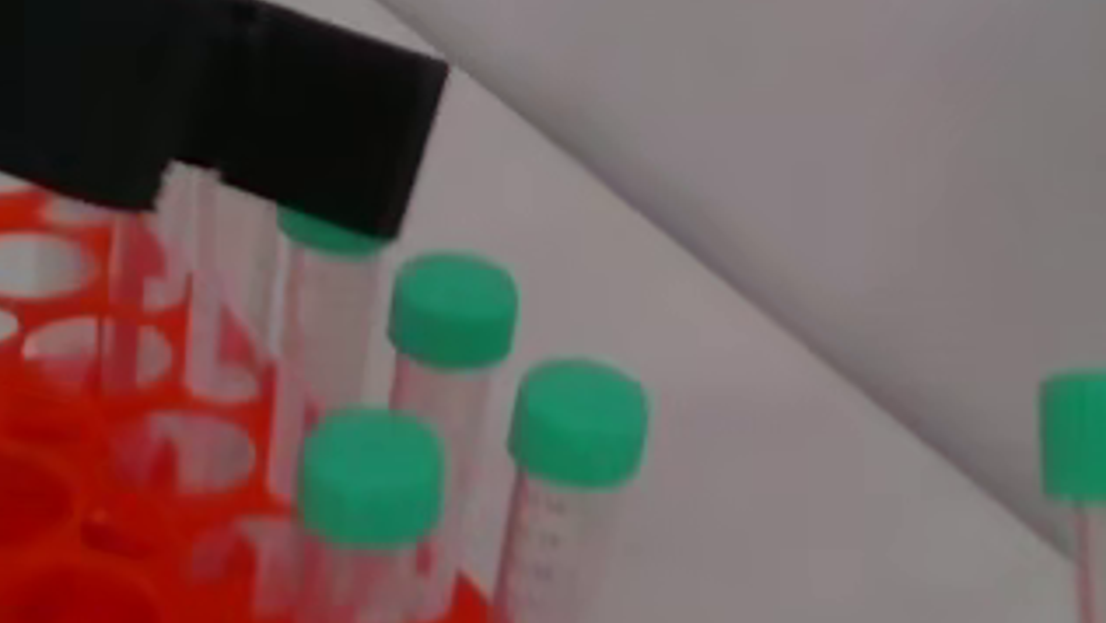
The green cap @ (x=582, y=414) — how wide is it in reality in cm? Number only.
1.9
